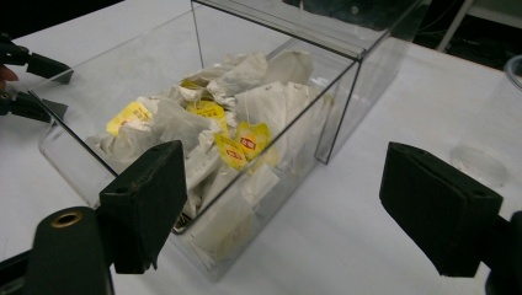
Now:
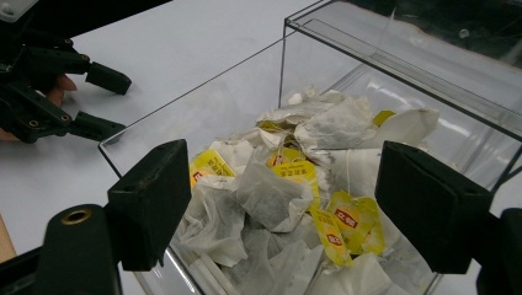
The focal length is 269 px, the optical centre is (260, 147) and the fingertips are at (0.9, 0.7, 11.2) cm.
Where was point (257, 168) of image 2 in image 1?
[167, 104]
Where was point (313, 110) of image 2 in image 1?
[223, 68]
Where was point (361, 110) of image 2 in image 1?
[259, 63]
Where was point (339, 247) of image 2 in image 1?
[237, 159]
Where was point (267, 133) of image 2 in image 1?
[185, 89]
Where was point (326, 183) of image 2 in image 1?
[234, 122]
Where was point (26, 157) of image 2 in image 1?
out of view
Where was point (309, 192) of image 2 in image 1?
[216, 124]
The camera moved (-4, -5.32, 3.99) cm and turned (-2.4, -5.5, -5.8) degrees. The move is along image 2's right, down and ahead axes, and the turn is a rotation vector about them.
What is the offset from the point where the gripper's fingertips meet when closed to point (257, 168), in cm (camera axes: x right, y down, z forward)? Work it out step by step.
Match in image 1: (167, 104)
Lens distortion: small
With the camera's turn undone = (167, 104) rotated by (2.4, 5.5, 5.8) degrees = (200, 86)
Disparity in y = 86 - 168 = -82 px
Pixels from centre = 86 - 147 = -61 px
Depth = (focal length × move down - pixels from centre × move ahead) / disparity = (269 × (-5.32) - (-61) × 3.99) / (-82) = (-1431.08 - (-243.39)) / (-82) = -1187.69 / (-82) = 14.5 cm
Right of the camera = (x - centre x) × depth / focal length = (257 - 260) × 14.5 / 269 = -0.2 cm
Down from the camera = (y - centre y) × depth / focal length = (168 - 147) × 14.5 / 269 = 1.1 cm
From the fingertips = (right, down, depth) - fingertips = (-0.2, 1.1, 14.5) - (0.9, 0.7, 11.2) = (-1.1, 0.4, 3.3) cm
Between the fingers? no
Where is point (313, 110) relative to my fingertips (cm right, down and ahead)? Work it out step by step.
Match in image 1: (223, 68)
Lens distortion: small
With the camera's turn undone = (223, 68) rotated by (2.4, 5.5, 5.8) degrees = (257, 54)
Disparity in x = 257 - 313 = -56 px
Pixels from centre = 257 - 260 = -3 px
Depth = (focal length × move right - pixels from centre × move ahead) / disparity = (269 × (-4) - (-3) × 3.99) / (-56) = (-1076 - (-11.97)) / (-56) = -1064.03 / (-56) = 19.0 cm
Right of the camera = (x - centre x) × depth / focal length = (313 - 260) × 19.0 / 269 = 3.7 cm
Down from the camera = (y - centre y) × depth / focal length = (110 - 147) × 19.0 / 269 = -2.6 cm
From the fingertips = (right, down, depth) - fingertips = (3.7, -2.6, 19.0) - (0.9, 0.7, 11.2) = (2.8, -3.3, 7.8) cm
Between the fingers? no
